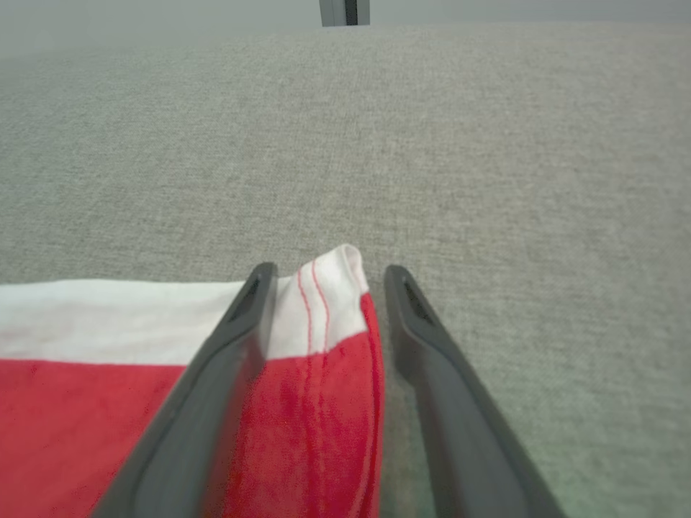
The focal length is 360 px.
[request] I'd like the distance from the camera to the spot at pixel 442,155. [cm] Number only.
[reply] 13.6
[request] Which sits in front relative to the camera, the spot at pixel 491,213 or the spot at pixel 679,323?
[reply] spot at pixel 679,323
[request] Estimate the distance that separates the spot at pixel 109,470 and the spot at pixel 491,213. [cm] Number only.
[reply] 12.3
[request] Please report the distance between the lens and the spot at pixel 109,470. [cm] Number only.
[reply] 7.2
